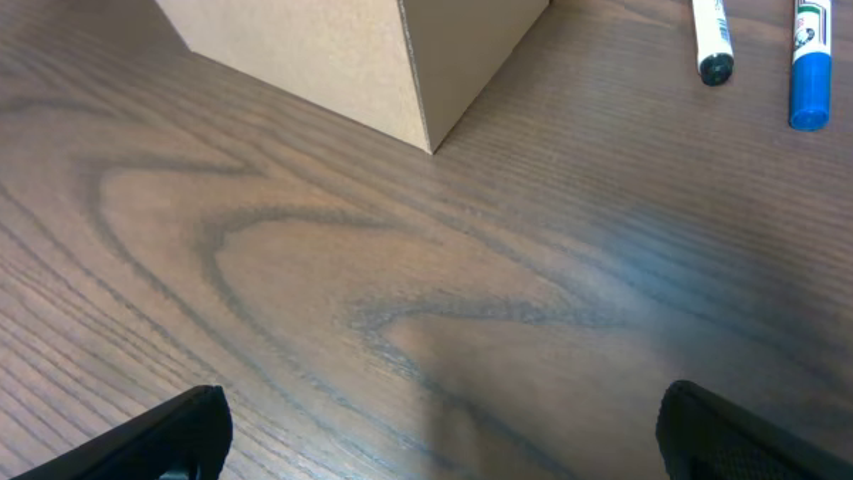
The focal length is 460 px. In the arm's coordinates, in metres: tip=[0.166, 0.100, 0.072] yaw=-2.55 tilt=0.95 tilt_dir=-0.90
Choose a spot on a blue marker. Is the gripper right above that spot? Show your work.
Blue marker: pixel (809, 90)
Spot straight below the gripper: (466, 459)
Gap right in the picture ≈ 0.167 m
Gap up in the picture ≈ 0.155 m
Picture right, in the arm's axes = (cos(yaw), sin(yaw)) = (cos(-2.55), sin(-2.55)) = (-0.830, -0.558)
Picture up, in the arm's axes = (-sin(yaw), cos(yaw)) = (0.558, -0.830)
Move = gap right * picture right + gap up * picture up = 0.167 * (-0.830, -0.558) + 0.155 * (0.558, -0.830) = (-0.052, -0.222) m
New position = tip + move = (0.166, 0.100) + (-0.052, -0.222) = (0.114, -0.122) m
Distance to move = sqrt((-0.052)^2 + (-0.222)^2) = 0.228 m
Lined up (within 0.02 m)? 0.228 >= 0.02, so no
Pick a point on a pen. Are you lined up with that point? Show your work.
Pen: pixel (713, 31)
Spot straight below the gripper: (466, 459)
Gap right in the picture ≈ 0.134 m
Gap up in the picture ≈ 0.198 m
Picture right, in the arm's axes = (cos(yaw), sin(yaw)) = (cos(-2.55), sin(-2.55)) = (-0.830, -0.558)
Picture up, in the arm's axes = (-sin(yaw), cos(yaw)) = (0.558, -0.830)
Move = gap right * picture right + gap up * picture up = 0.134 * (-0.830, -0.558) + 0.198 * (0.558, -0.830) = (-0.001, -0.239) m
New position = tip + move = (0.166, 0.100) + (-0.001, -0.239) = (0.165, -0.139) m
Distance to move = sqrt((-0.001)^2 + (-0.239)^2) = 0.239 m
Lined up (within 0.02 m)? 0.239 >= 0.02, so no
